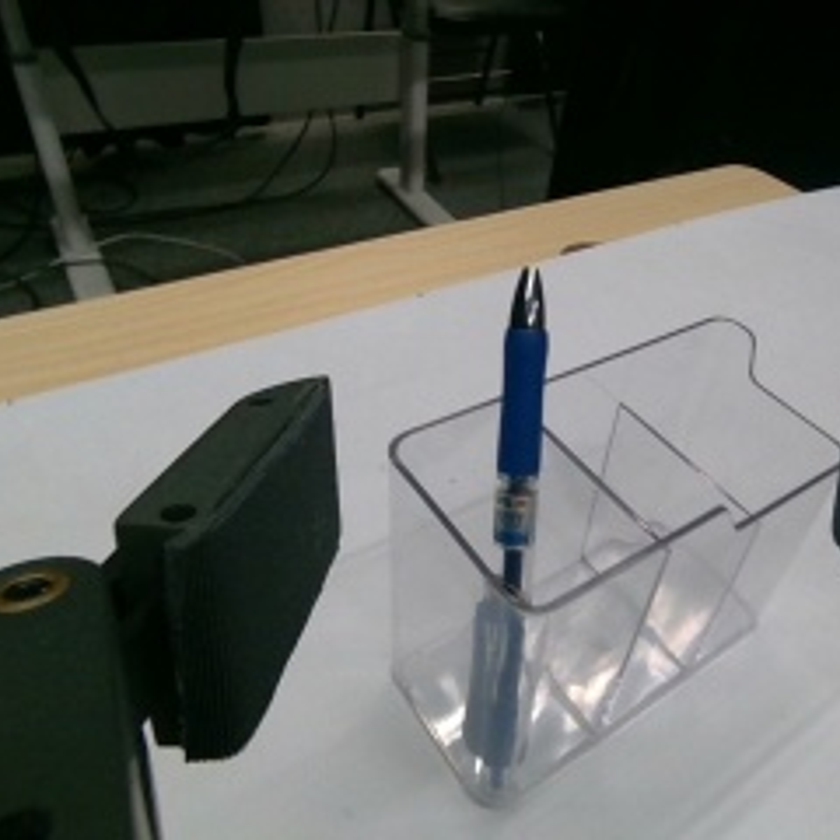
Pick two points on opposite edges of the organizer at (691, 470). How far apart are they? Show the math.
Actual size ≈ 14.8 cm
Edge pixels: (394, 662), (776, 396)
Apparent size = √((776 - 394)² + (662 - 396)²) = 465 px
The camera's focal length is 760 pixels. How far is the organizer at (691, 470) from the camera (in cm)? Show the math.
Distance from the camera = focal length × actual size / apparent size = 760 × 14.8 / 465 = 24.2 cm
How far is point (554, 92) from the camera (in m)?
2.233
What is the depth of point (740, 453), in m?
0.256
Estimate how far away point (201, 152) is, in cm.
184.8
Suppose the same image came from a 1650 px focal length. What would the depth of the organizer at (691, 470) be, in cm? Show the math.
Distance from the camera = focal length × actual size / apparent size = 1650 × 14.8 / 465 = 52.5 cm
